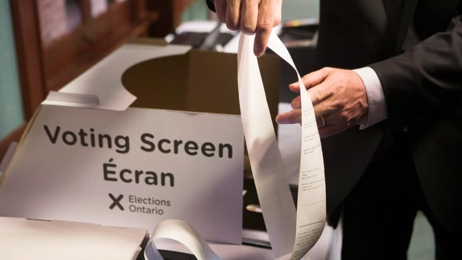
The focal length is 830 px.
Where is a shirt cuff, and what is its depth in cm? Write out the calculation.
Location: (372, 98)
Edge pixels: (369, 67), (375, 122)
Apparent size = √((375 - 369)² + (122 - 67)²) = 55 px
Real size ≈ 8.5 cm
Depth = focal length × real size / apparent size = 830 × 8.5 / 55 = 128.3 cm
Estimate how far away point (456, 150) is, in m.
1.331
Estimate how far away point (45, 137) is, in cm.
118.1
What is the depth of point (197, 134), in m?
1.139
